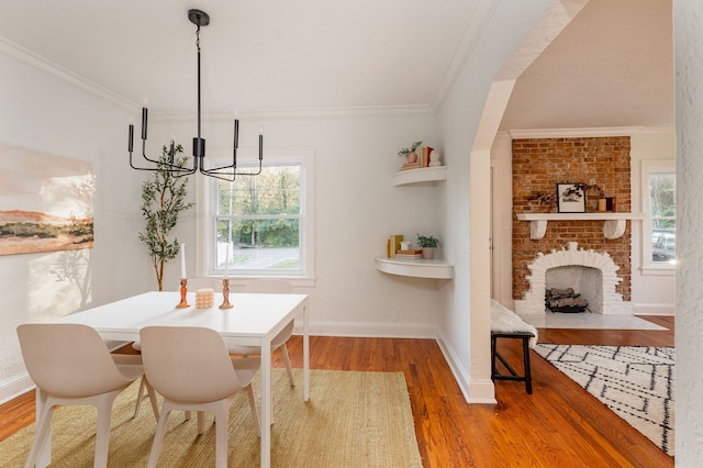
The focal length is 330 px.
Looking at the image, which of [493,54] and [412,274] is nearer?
[493,54]

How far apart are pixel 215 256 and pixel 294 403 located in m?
2.20

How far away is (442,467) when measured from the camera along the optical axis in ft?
5.57

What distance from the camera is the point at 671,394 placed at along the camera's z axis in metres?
2.37

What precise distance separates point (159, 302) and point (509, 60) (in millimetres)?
2488

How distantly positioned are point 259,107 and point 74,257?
87.8 inches

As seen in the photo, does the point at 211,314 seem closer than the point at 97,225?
Yes

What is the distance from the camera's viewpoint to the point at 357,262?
3699mm

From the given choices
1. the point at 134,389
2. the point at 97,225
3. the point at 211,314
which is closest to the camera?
the point at 211,314

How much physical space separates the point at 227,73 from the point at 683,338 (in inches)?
125

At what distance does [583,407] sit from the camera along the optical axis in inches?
89.1

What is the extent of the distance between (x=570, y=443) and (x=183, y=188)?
154 inches

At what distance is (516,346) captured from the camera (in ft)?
11.1

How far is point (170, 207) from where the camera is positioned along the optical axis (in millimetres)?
3686

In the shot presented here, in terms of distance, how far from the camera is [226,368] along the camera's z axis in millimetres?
1417

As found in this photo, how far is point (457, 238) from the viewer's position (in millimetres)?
2746

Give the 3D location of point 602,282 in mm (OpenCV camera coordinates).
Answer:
(3349, 652, 4441)

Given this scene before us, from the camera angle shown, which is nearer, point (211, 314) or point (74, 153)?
point (211, 314)

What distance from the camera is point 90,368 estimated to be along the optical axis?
148cm

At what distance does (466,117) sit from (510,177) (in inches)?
93.7

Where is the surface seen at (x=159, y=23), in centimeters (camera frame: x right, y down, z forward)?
(-123, -135, 213)

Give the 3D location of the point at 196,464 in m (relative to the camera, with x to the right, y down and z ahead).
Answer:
(-0.80, 1.19, 1.72)

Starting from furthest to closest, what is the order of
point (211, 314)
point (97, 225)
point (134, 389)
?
point (97, 225)
point (134, 389)
point (211, 314)
